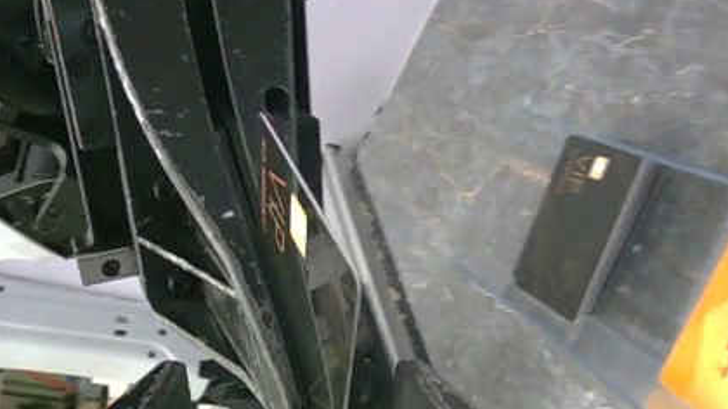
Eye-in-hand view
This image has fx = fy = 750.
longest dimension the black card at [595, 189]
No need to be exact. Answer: Maybe 85 mm.
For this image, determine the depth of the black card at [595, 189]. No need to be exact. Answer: The camera is 374 mm from the black card at [595, 189].
